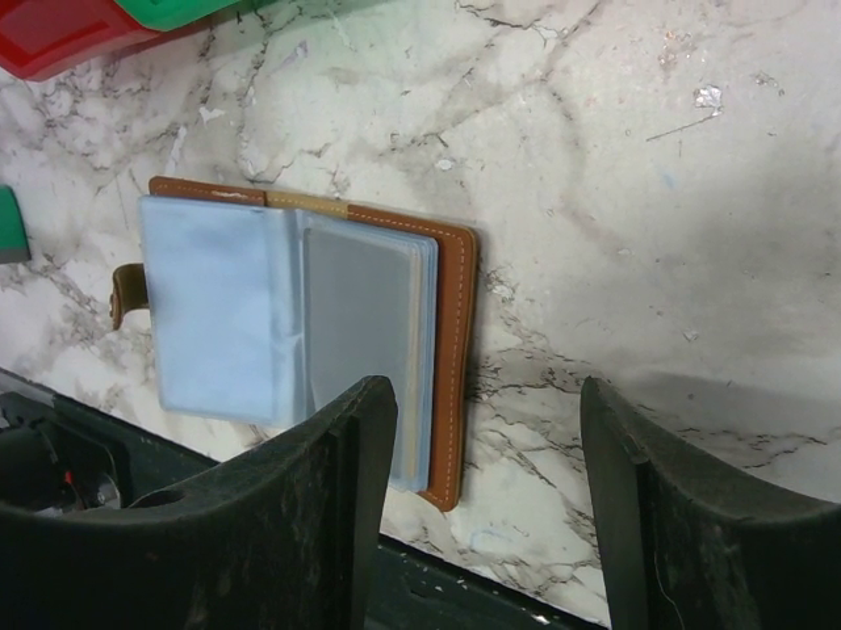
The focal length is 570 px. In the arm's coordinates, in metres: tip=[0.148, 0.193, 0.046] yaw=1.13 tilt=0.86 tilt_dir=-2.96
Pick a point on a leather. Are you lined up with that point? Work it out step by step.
Leather: at (457, 242)
Where the gripper would land if lowered straight down: (550, 360)
Gap right in the image ~ -0.028 m
Gap up in the image ~ 0.036 m
Image right, in the arm's axes = (cos(yaw), sin(yaw)) = (cos(1.13), sin(1.13)) = (0.427, 0.904)
Image up, in the arm's axes = (-sin(yaw), cos(yaw)) = (-0.904, 0.427)
Move = gap right * image right + gap up * image up = -0.028 * (0.427, 0.904) + 0.036 * (-0.904, 0.427) = (-0.044, -0.010) m
Goal = tip + move = (0.148, 0.193) + (-0.044, -0.010) = (0.104, 0.183) m
Distance to move = sqrt((-0.044)**2 + (-0.010)**2) = 0.045 m
Lined up (within 0.02 m)? 0.045 >= 0.02, so no
